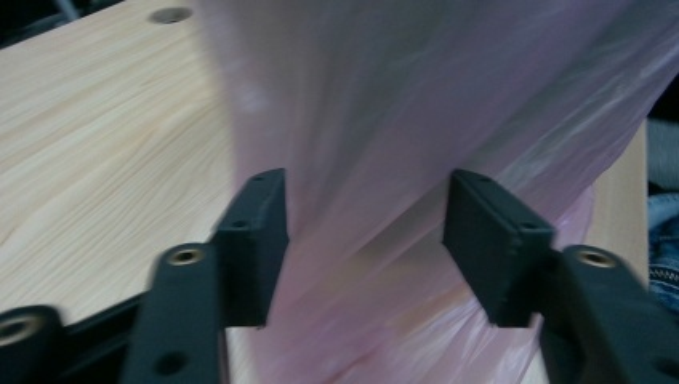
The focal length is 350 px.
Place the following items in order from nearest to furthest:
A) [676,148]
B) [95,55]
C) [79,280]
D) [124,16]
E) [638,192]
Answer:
[79,280], [638,192], [676,148], [95,55], [124,16]

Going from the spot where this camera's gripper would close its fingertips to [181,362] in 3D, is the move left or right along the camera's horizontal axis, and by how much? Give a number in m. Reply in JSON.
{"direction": "left", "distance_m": 0.032}

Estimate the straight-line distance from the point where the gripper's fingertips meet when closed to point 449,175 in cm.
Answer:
2.9

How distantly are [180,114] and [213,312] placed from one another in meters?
0.282

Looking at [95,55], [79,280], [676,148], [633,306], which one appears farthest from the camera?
[95,55]

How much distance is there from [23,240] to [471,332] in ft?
0.887

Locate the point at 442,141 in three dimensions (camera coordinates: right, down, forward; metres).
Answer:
(0.031, -0.015, 0.104)

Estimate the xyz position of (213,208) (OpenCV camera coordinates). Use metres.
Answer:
(-0.084, 0.011, 0.232)

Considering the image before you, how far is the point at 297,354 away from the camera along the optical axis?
17.2 cm

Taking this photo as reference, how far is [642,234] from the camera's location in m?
0.224

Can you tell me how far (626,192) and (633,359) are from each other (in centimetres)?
25.9

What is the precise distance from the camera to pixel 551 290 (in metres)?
0.072

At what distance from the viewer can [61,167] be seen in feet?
0.840

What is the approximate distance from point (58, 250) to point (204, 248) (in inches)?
7.78

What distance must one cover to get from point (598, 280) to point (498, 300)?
2.1cm

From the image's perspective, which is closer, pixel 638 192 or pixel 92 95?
pixel 638 192

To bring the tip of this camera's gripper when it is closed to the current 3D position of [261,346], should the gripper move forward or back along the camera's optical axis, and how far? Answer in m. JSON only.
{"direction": "forward", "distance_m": 0.061}

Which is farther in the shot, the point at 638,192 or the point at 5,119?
the point at 5,119

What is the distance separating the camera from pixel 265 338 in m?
0.176

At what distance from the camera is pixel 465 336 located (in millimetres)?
179

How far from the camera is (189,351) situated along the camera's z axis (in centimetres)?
5.0

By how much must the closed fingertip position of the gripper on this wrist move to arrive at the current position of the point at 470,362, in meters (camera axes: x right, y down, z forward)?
(0.056, 0.078, 0.059)

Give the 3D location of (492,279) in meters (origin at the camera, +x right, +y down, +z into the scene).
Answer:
(0.036, 0.020, 0.082)

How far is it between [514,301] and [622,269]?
0.070ft

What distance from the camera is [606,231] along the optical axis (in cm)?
22.4

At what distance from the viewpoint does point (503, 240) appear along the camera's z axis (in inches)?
3.00
